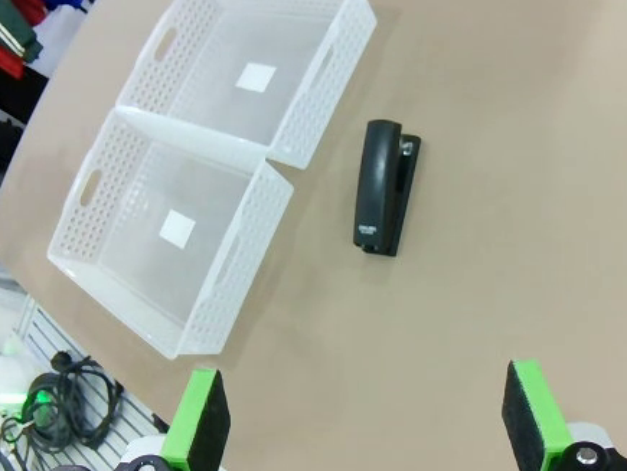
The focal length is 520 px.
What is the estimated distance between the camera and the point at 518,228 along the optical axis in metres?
0.419

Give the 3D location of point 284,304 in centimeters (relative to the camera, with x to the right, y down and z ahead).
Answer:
(-2.9, 6.8, 51.6)

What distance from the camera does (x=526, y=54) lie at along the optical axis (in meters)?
0.457

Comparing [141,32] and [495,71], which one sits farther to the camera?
[141,32]

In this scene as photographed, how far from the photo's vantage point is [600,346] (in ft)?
1.178

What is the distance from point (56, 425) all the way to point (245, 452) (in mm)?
528

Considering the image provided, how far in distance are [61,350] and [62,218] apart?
0.390 metres

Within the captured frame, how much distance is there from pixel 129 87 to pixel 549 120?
511 millimetres

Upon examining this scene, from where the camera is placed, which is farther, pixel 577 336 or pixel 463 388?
pixel 463 388

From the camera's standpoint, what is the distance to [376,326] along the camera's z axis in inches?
18.11

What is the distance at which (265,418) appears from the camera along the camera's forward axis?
1.609 feet

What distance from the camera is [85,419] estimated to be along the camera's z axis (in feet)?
2.683

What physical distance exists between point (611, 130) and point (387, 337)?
27.1 cm

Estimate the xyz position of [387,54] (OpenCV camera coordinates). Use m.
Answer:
(0.077, -0.196, 0.540)

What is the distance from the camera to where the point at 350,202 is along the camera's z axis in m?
0.510

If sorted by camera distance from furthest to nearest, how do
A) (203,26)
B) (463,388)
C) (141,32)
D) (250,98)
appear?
(141,32) > (203,26) > (250,98) > (463,388)

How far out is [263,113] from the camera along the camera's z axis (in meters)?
0.602

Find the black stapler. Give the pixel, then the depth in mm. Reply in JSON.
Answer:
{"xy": [384, 187], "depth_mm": 443}
